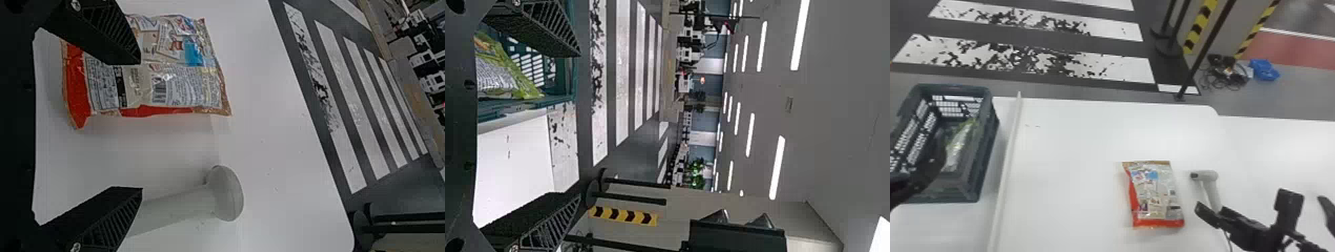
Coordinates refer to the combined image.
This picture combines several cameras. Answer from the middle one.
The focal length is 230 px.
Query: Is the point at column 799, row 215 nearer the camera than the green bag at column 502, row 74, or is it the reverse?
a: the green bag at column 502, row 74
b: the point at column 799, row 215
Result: a: the green bag at column 502, row 74
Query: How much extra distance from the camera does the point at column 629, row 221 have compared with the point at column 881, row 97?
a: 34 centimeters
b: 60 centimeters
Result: b: 60 centimeters
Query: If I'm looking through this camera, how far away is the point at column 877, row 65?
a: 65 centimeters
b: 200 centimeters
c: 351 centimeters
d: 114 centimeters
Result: b: 200 centimeters
